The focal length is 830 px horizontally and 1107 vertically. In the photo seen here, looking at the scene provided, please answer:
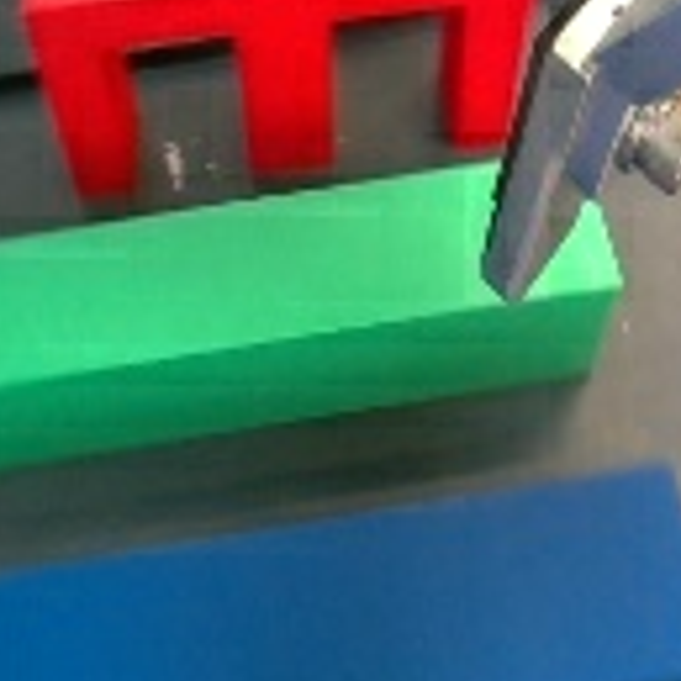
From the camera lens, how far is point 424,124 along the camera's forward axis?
0.986 feet

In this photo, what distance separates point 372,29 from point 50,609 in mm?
204

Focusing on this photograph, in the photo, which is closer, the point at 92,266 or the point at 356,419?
the point at 92,266

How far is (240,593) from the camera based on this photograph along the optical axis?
0.649 feet

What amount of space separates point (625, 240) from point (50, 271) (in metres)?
0.185

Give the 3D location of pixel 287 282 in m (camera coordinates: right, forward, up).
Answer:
(-0.015, 0.231, 0.012)

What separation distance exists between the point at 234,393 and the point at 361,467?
42 mm

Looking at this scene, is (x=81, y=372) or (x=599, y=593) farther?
(x=81, y=372)

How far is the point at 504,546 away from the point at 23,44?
22.4cm

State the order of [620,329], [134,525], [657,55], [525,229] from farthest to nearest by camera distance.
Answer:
[620,329]
[134,525]
[525,229]
[657,55]

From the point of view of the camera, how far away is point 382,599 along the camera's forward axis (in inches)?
7.77

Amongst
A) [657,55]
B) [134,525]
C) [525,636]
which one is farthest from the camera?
[134,525]

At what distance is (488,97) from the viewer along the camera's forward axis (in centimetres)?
28.0

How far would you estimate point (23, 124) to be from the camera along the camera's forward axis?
0.304m

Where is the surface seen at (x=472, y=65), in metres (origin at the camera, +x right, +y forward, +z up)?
(0.043, 0.269, 0.068)

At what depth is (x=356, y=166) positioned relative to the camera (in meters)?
0.293

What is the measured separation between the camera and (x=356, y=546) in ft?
0.664

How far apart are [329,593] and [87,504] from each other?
0.087 m

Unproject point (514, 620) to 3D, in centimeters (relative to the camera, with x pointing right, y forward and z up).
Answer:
(3.9, 19.6, -4.7)

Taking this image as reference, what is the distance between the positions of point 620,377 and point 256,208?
118mm

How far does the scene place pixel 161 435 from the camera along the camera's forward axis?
0.251 m

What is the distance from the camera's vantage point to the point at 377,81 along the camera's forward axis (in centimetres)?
30.9
